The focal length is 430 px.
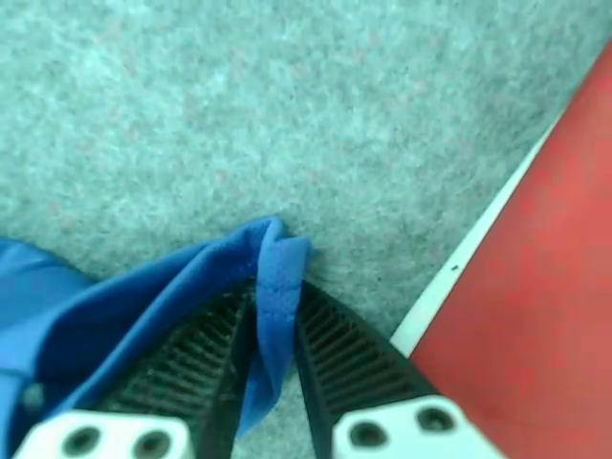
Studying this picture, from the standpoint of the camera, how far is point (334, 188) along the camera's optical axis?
11.1 cm

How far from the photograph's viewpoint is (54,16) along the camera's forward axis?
0.324 ft

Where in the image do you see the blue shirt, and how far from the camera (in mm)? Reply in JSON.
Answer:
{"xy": [191, 305], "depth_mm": 115}

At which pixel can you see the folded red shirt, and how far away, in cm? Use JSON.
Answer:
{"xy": [535, 286], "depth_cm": 11.6}

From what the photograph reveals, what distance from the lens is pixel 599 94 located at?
10.4cm

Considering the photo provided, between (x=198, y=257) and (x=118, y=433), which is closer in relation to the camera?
(x=118, y=433)

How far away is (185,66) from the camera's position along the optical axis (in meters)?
0.10

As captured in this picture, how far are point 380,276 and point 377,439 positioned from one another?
0.163 ft

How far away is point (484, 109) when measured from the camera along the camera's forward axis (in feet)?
0.35

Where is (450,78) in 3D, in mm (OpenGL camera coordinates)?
(36, 35, -105)

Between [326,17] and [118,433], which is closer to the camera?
[118,433]

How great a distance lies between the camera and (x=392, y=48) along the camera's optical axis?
0.10 metres

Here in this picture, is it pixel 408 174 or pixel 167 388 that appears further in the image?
pixel 408 174

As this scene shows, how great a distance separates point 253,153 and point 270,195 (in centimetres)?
1.1

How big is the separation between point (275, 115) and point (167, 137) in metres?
0.03

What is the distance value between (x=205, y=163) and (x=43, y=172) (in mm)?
40

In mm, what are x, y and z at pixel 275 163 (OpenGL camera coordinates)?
(-6, 15, -109)

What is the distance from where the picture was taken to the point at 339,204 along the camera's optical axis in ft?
0.37

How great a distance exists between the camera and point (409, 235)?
0.12 m
